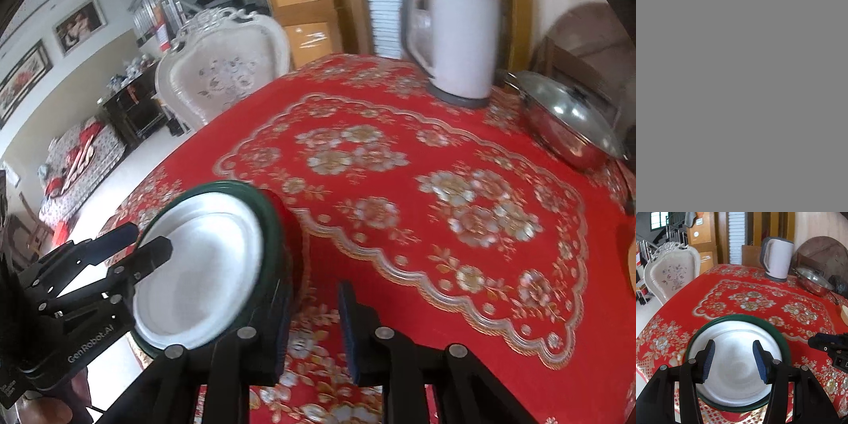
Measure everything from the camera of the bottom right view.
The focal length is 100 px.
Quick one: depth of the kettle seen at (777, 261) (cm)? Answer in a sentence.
Seen from the camera, the kettle seen at (777, 261) lies at a depth of 43.3 cm.

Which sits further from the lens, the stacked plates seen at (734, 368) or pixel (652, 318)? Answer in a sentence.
Looking at pixel (652, 318) and the stacked plates seen at (734, 368), the one further back is pixel (652, 318).

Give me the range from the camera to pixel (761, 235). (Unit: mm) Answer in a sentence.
Pixel (761, 235) appears at a camera distance of 761 mm.

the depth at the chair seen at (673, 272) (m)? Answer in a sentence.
In camera coordinates, the chair seen at (673, 272) has a depth of 0.570 m.

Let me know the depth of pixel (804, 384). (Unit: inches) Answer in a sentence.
In this image, the depth of pixel (804, 384) is roughly 2.0 in.

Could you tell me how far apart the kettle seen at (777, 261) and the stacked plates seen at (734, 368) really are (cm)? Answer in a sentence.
Between the kettle seen at (777, 261) and the stacked plates seen at (734, 368), the distance is 50.5 cm.

